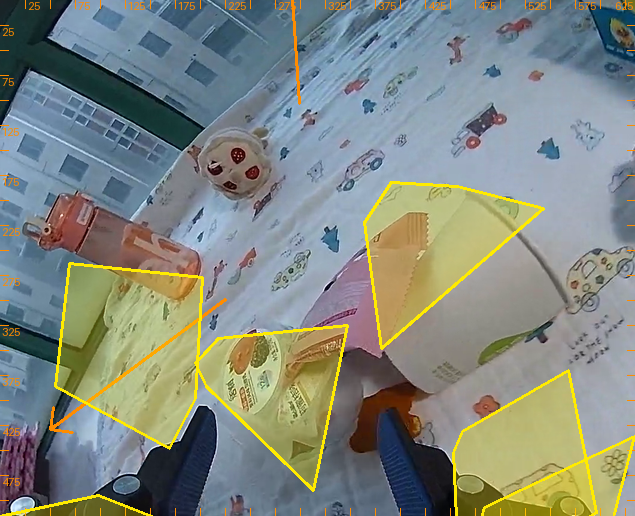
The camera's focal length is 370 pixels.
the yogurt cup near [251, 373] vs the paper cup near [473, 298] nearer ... paper cup
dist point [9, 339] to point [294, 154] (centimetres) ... 78
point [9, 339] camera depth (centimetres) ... 63
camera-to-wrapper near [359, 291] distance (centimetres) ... 17
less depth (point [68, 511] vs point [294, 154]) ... point [68, 511]
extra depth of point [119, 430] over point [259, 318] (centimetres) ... 13
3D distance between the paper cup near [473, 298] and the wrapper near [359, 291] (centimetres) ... 5
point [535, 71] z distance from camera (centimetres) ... 24
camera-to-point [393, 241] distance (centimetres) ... 18
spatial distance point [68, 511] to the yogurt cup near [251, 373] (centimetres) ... 22
